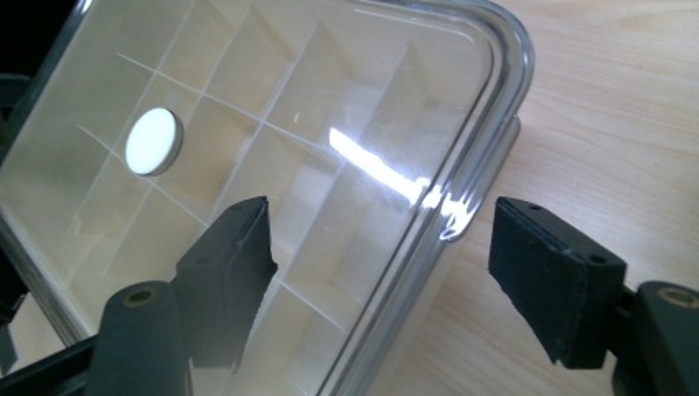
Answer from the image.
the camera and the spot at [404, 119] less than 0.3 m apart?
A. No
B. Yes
B
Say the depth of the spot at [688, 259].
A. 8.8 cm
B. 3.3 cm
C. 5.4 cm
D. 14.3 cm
D
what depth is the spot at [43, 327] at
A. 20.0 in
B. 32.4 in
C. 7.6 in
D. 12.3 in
D
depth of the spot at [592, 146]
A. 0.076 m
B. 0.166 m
B
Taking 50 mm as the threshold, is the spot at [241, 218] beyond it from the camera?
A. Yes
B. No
A
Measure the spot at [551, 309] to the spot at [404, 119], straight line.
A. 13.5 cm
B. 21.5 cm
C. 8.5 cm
A
